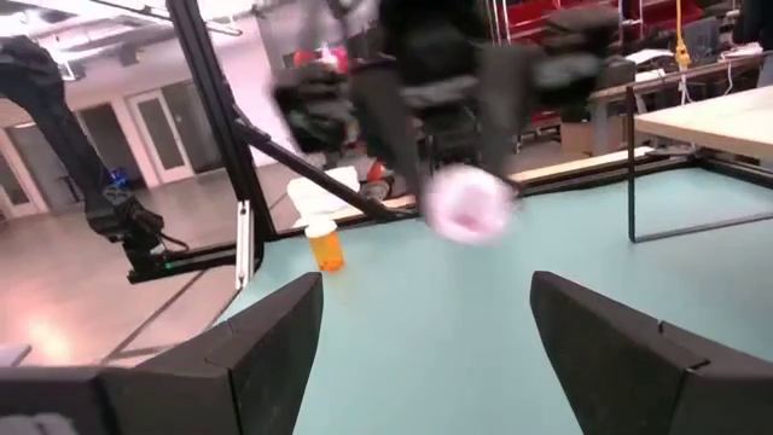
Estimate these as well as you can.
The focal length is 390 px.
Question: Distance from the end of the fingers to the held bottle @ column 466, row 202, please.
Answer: 7.2 cm

